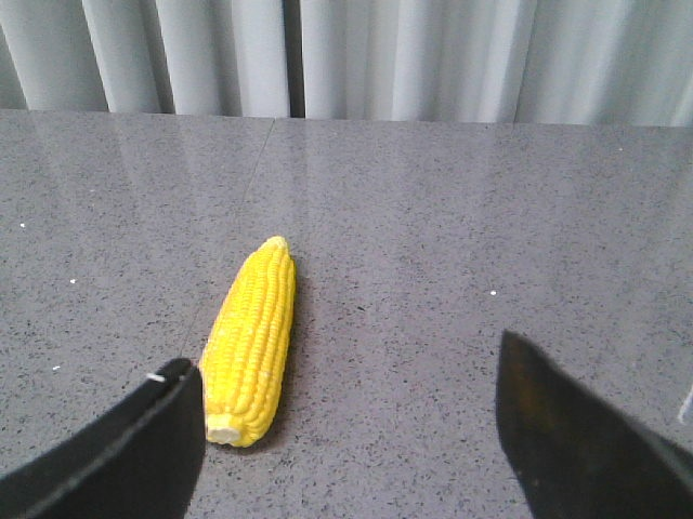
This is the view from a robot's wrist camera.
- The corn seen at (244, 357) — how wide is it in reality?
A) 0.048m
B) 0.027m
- A
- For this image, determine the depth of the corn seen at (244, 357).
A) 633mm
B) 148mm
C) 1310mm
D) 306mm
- D
